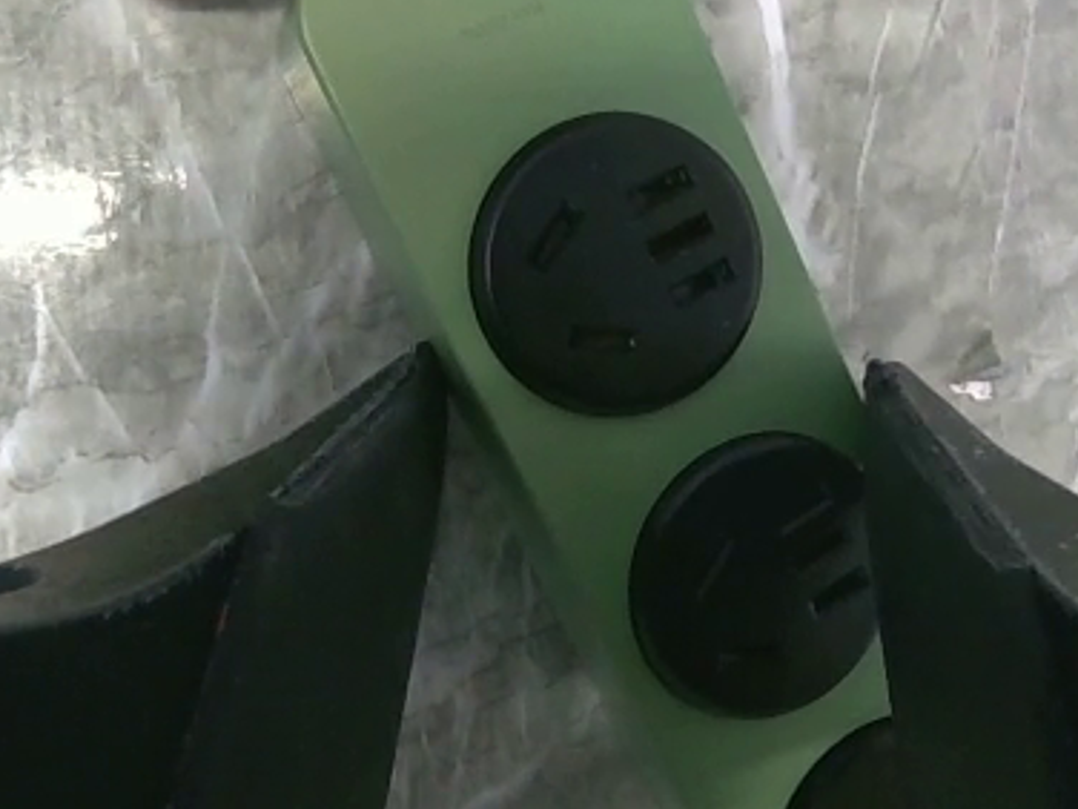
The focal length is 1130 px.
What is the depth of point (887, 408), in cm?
12.7
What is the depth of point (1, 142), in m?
0.137
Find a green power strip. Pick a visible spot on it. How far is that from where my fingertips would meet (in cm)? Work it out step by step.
Where the fingertips would meet: pixel (656, 382), depth ~ 14.9 cm
Green power strip: pixel (511, 10), depth ~ 12.6 cm
Ahead = object depth - fingertip depth = 12.6 - 14.9 = -2.3 cm
Right of the fingertips ~ -1.5 cm
Down from the fingertips ~ -4.4 cm
Distance = sqrt(ahead**2 + right**2 + down**2) = sqrt((-2.3)**2 + (-1.5)**2 + (-4.4)**2) = 5.2 cm
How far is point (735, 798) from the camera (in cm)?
14.1
